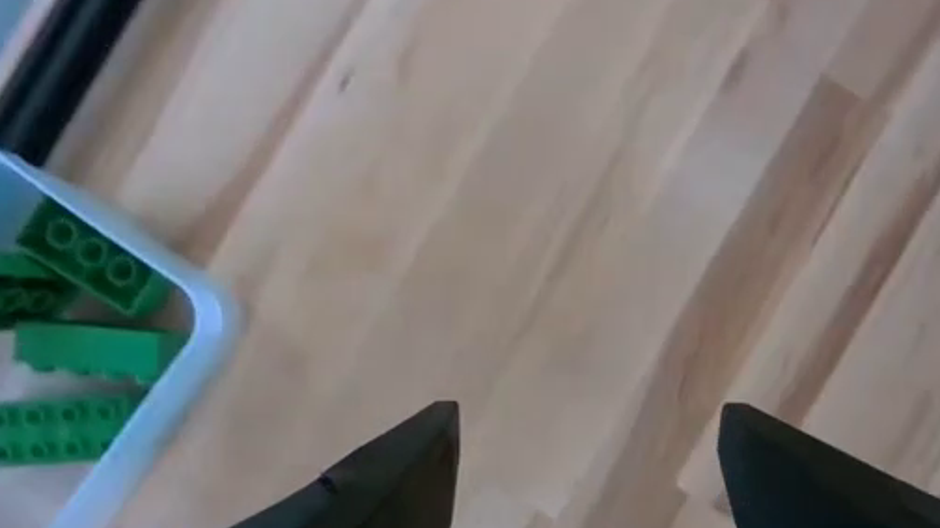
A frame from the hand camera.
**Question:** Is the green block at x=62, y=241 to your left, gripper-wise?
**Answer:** yep

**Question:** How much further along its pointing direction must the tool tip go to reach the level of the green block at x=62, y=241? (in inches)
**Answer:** 7.3 inches

